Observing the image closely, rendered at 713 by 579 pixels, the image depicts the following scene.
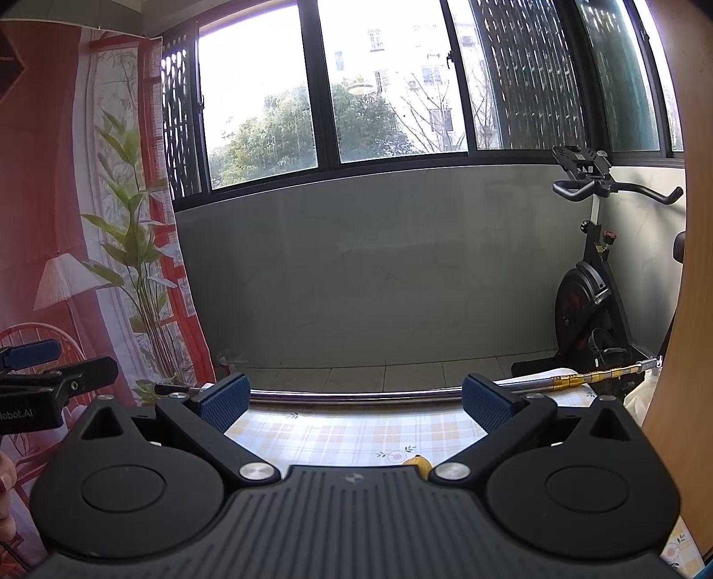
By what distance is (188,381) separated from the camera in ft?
3.569

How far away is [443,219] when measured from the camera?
148.2 cm

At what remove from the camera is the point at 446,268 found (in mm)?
1550

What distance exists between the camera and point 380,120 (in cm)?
153.2

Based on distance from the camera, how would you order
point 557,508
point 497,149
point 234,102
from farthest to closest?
point 234,102 > point 497,149 > point 557,508

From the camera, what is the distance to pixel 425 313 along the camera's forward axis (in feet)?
5.365

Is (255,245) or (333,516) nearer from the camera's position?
(333,516)

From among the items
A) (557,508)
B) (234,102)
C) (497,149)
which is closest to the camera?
(557,508)

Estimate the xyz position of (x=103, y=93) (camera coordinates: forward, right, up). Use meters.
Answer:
(0.695, -0.813, 0.651)

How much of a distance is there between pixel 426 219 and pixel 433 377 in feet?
2.520

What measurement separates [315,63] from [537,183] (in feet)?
4.247

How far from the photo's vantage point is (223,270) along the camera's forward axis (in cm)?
174.0

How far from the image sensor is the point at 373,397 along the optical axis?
0.661 metres

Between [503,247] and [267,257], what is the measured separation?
1.182 metres

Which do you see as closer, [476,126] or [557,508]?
[557,508]

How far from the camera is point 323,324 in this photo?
1.742 metres

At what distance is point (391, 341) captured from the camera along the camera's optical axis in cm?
171.2

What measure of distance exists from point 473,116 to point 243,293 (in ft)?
5.084

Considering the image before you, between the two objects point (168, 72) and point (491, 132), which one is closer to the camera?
point (491, 132)

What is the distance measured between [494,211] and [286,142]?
1.129 metres

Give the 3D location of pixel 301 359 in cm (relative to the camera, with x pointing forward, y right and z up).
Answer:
(183.1, -29.3, -36.9)

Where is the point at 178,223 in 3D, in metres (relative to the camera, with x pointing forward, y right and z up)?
(1.700, -1.011, 0.404)

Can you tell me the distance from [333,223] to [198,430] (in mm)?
1546
